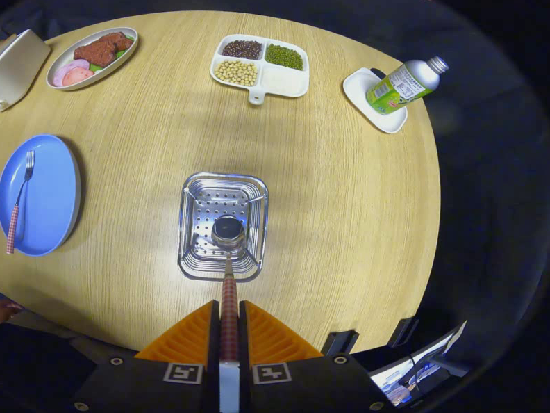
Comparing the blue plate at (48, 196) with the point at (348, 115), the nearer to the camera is the blue plate at (48, 196).
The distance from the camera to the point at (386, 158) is 0.353 meters.
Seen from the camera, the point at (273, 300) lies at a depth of 0.294 meters.
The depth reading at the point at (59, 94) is 0.216 meters.
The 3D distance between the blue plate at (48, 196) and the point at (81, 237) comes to 0.097 meters.
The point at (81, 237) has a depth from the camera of 0.232 meters.
